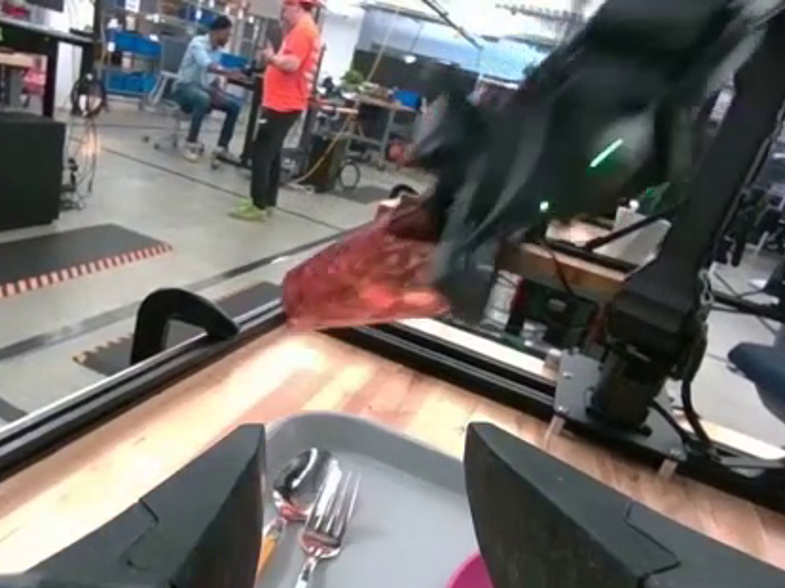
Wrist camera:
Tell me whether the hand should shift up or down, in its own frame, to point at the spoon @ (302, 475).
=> Move down.
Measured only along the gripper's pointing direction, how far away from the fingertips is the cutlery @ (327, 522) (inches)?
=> Close to 9.1 inches.
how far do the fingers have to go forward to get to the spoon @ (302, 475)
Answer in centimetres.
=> The spoon @ (302, 475) is 26.6 centimetres ahead.
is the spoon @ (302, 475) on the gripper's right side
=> No.
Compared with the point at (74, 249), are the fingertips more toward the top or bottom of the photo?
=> The fingertips are closer to the bottom edge than the point at (74, 249).
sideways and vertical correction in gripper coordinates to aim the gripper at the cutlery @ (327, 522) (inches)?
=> Go 0.2 inches left and 7.2 inches down.
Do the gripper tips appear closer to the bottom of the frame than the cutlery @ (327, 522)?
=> No.
